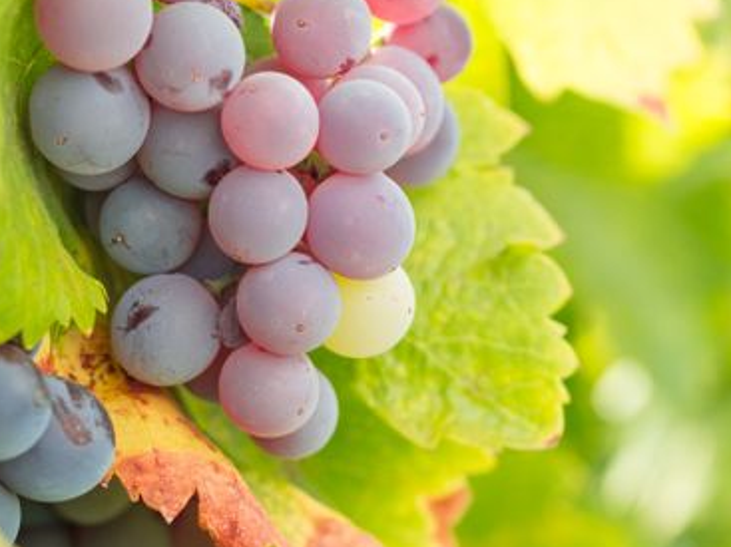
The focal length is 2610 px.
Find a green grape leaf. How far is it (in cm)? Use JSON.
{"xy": [477, 307], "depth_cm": 37.5}
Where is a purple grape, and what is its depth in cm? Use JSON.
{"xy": [64, 448], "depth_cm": 32.0}
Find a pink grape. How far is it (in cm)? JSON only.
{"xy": [88, 118], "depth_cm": 32.3}
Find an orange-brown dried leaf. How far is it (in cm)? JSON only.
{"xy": [242, 498], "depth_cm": 34.0}
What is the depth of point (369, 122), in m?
0.339
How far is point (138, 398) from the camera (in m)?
0.342
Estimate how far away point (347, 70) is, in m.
0.351
